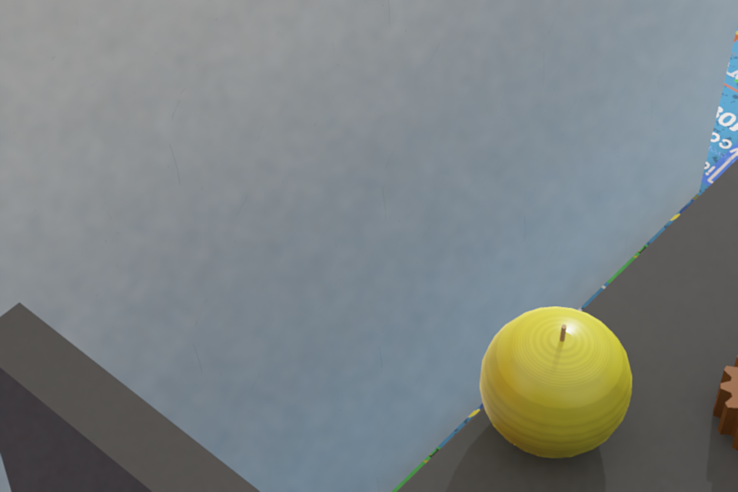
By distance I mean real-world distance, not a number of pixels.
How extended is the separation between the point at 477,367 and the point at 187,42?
811 mm

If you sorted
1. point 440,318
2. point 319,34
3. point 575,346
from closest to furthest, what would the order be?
point 575,346, point 319,34, point 440,318

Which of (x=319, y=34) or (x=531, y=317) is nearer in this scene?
(x=531, y=317)

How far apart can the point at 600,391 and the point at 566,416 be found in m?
0.020

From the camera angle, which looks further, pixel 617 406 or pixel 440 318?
pixel 440 318

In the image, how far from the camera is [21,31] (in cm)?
96.3

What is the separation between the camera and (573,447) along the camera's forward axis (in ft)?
2.612

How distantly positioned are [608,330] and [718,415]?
83 millimetres

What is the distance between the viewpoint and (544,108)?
1.599 meters

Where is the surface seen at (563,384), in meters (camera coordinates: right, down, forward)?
(0.091, 0.065, 0.782)

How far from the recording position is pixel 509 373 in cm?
79.2

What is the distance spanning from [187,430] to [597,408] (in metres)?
0.649

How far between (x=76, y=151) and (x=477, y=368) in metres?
0.842

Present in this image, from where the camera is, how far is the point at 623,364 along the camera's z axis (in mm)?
801

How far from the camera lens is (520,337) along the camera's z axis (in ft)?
2.617

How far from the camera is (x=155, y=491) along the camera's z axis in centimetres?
46.6

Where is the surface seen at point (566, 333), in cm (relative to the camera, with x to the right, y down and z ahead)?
(9.4, 4.1, 79.4)

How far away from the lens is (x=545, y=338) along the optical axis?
0.793m

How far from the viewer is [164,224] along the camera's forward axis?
1187mm

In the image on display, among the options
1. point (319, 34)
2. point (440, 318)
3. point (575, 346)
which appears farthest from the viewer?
point (440, 318)

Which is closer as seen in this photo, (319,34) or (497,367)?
(497,367)

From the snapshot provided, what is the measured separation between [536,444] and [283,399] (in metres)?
0.708

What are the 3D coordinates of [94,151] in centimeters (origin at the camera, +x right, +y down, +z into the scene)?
(-17.6, -6.1, 107.8)
